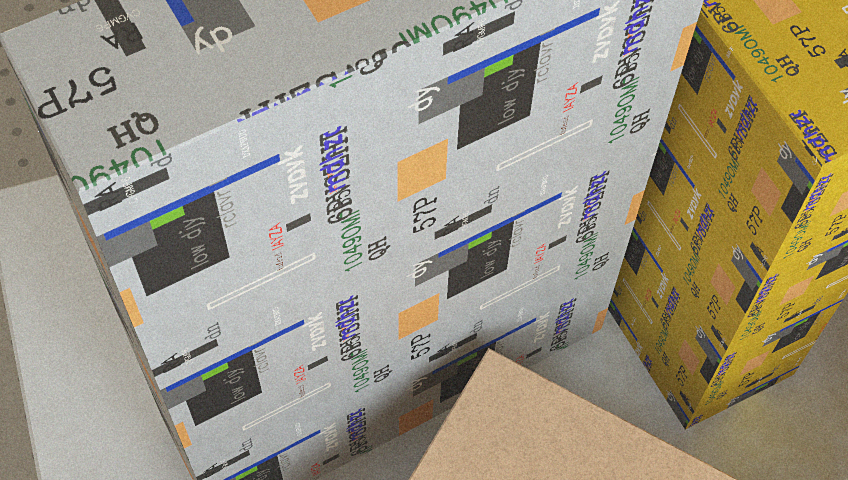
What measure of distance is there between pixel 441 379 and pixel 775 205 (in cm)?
18.7

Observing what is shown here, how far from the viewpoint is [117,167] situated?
1.115ft

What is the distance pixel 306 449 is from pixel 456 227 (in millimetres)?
151

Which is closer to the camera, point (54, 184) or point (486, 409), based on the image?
point (486, 409)

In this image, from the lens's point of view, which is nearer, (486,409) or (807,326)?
(486,409)

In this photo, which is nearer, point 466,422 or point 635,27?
point 635,27

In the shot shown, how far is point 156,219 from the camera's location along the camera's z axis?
1.197ft

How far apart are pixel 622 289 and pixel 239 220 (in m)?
0.278

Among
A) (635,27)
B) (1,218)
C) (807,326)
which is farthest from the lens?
(1,218)

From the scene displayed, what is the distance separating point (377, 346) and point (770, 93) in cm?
18.0

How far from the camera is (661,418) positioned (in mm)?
624

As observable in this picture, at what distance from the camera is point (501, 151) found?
43.9 centimetres

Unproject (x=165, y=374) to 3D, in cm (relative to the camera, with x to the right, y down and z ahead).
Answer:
(-8.6, 4.5, 44.3)

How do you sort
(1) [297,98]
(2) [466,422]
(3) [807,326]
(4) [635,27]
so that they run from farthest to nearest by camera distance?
(3) [807,326] > (2) [466,422] > (4) [635,27] > (1) [297,98]

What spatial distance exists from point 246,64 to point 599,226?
0.221 m

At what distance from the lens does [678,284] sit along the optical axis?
559mm

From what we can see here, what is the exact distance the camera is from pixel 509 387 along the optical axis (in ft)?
1.757

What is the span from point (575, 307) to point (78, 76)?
0.304 metres

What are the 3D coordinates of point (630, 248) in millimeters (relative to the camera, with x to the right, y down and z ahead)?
(92, 4, 592)

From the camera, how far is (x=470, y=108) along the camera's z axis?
1.330ft

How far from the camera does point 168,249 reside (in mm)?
381

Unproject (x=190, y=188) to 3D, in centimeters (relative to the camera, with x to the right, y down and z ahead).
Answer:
(-6.4, -1.4, 36.1)

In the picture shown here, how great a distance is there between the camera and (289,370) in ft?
1.617
